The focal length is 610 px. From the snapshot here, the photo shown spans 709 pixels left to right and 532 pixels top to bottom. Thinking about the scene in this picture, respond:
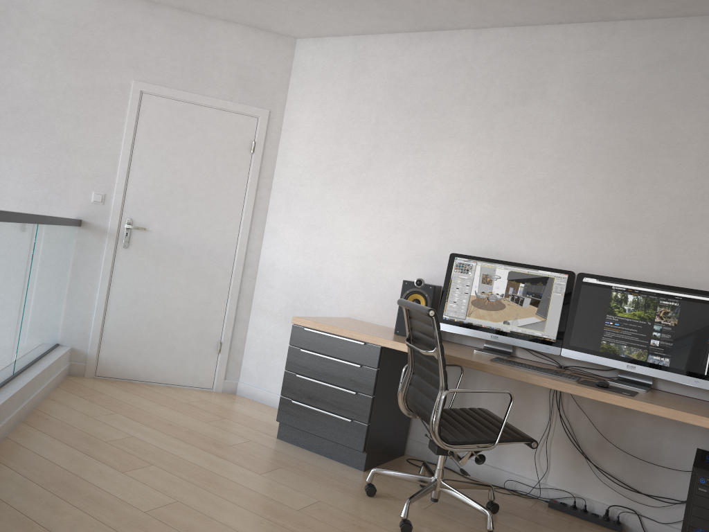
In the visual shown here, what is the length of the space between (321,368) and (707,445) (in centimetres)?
202

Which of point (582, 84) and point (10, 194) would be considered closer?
point (582, 84)

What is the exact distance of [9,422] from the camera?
3.02m

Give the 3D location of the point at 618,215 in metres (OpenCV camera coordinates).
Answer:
(1.43, -0.28, 3.33)

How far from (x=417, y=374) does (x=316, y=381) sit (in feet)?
2.35

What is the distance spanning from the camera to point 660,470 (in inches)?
123

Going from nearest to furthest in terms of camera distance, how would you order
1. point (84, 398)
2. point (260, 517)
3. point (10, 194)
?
point (260, 517) < point (84, 398) < point (10, 194)

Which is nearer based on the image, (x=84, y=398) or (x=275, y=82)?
(x=84, y=398)

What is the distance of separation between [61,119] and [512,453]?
12.1 feet

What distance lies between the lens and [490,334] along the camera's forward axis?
3.47 m

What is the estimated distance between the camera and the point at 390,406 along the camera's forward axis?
3.55 metres

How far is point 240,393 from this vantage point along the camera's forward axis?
4.59 meters

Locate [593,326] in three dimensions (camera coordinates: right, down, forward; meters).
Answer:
(1.25, 0.32, 3.23)

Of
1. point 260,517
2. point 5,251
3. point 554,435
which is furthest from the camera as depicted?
point 554,435

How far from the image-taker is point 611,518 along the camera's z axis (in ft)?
10.6

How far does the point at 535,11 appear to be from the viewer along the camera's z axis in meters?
3.47

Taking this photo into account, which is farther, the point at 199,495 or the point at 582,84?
the point at 582,84

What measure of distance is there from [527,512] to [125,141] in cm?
352

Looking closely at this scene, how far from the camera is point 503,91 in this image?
3722mm

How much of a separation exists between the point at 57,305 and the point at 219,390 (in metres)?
1.27

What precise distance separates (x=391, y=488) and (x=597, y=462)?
1114 mm

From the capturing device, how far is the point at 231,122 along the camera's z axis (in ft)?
14.8

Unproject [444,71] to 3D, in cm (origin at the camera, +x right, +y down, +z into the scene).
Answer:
(58, -125, 394)
